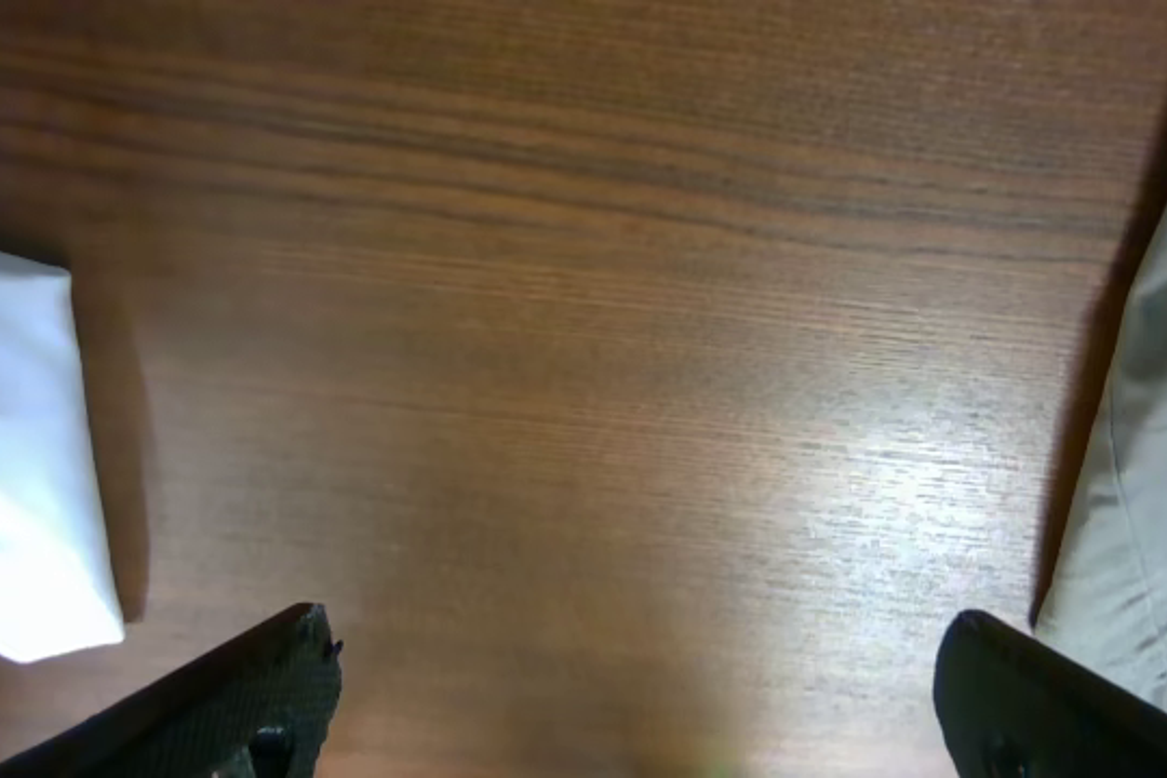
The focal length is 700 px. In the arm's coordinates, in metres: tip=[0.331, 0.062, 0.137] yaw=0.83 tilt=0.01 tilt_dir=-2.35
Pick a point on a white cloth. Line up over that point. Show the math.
White cloth: pixel (33, 604)
Spot straight below the gripper: (644, 306)
Gap right in the picture ≈ -0.230 m
Gap up in the picture ≈ -0.113 m
Picture right, in the arm's axes = (cos(yaw), sin(yaw)) = (cos(0.83), sin(0.83)) = (0.675, 0.738)
Picture up, in the arm's axes = (-sin(yaw), cos(yaw)) = (-0.738, 0.675)
Move = gap right × picture right + gap up × picture up = -0.230 × (0.675, 0.738) + (-0.113) × (-0.738, 0.675) = (-0.072, -0.246) m
Target = tip + move = (0.331, 0.062) + (-0.072, -0.246) = (0.259, -0.184) m
Length of the move = √((-0.072)² + (-0.246)²) = 0.256 m
Lined up before the move (within 0.02 m)? 0.256 ≥ 0.02, so no
